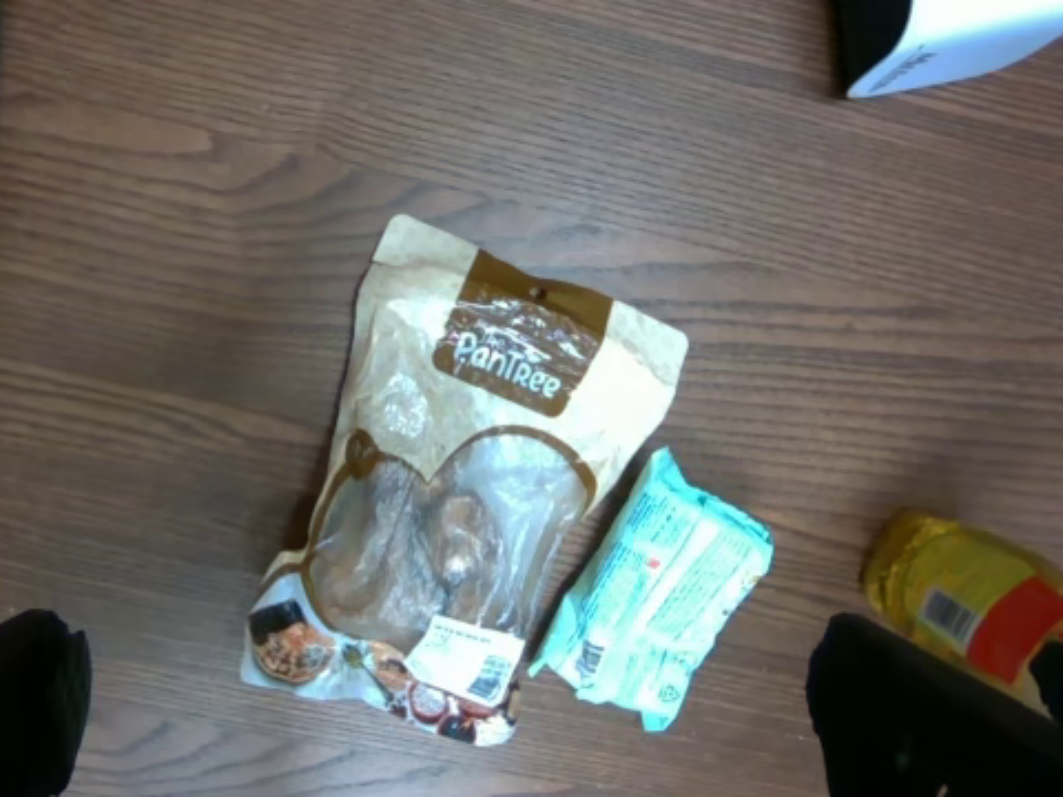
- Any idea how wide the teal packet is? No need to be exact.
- 3 inches.
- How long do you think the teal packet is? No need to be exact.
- 5 inches.
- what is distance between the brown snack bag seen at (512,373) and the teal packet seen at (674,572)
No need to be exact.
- 5 inches.
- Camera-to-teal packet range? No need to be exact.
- 13 inches.
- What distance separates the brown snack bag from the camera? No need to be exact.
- 13 inches.
